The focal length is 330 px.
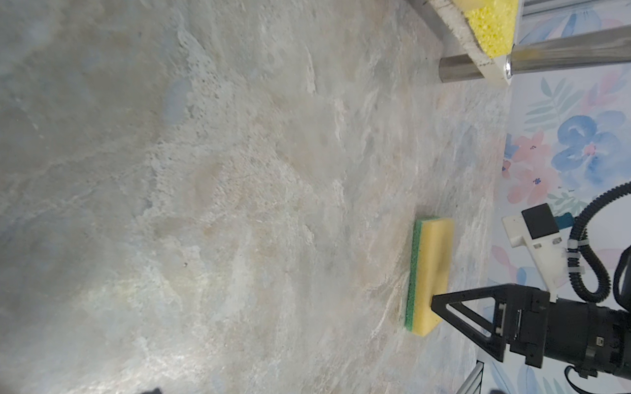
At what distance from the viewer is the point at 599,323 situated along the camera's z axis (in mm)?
286

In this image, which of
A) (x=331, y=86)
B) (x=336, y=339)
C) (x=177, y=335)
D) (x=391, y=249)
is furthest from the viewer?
(x=391, y=249)

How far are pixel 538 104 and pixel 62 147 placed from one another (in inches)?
32.46

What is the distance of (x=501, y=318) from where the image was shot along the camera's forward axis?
0.299 meters

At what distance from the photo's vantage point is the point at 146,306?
13.9 centimetres

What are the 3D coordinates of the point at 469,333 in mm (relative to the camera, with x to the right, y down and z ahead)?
(150, 125, 311)

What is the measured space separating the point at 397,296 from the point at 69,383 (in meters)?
0.278

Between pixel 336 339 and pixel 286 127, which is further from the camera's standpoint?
pixel 336 339

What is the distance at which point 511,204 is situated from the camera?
719 millimetres

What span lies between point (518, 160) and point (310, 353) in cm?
68.3

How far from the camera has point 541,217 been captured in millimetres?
332

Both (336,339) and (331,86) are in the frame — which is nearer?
(331,86)

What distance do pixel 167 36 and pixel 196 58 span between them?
0.54 inches

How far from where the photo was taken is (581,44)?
11.30 inches

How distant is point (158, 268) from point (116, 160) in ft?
0.147

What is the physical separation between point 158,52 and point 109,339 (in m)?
0.108

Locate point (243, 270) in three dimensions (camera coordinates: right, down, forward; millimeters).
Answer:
(-39, 38, 178)

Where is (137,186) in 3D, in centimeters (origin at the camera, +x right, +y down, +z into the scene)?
(-7.1, -0.4, 13.4)

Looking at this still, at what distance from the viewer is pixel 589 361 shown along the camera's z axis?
28.4 centimetres

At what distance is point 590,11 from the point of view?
2.155 feet

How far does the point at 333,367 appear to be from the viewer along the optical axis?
0.826ft

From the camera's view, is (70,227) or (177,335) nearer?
(70,227)

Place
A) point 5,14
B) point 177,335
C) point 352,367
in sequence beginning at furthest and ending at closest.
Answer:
1. point 352,367
2. point 177,335
3. point 5,14
